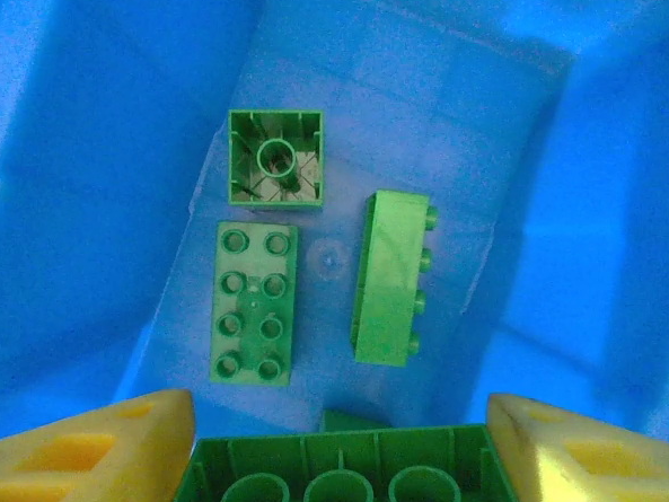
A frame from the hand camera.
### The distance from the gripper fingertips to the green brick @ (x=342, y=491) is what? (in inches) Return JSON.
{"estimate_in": 0.7}

